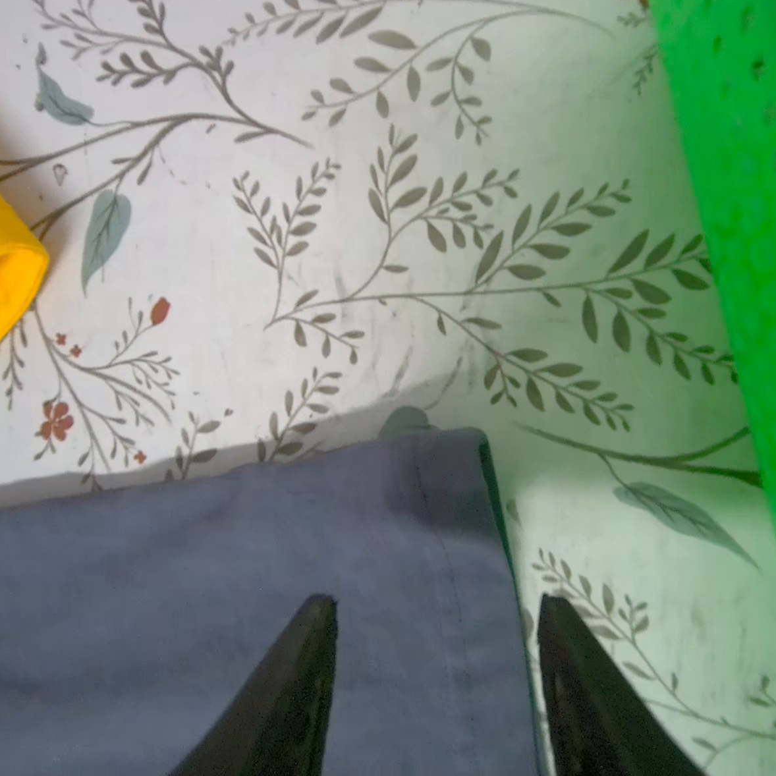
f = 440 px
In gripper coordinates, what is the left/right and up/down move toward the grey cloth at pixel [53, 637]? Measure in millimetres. Left by 128 millimetres, down by 54 millimetres.
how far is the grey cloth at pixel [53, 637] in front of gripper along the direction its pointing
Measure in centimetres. 3.4 centimetres.
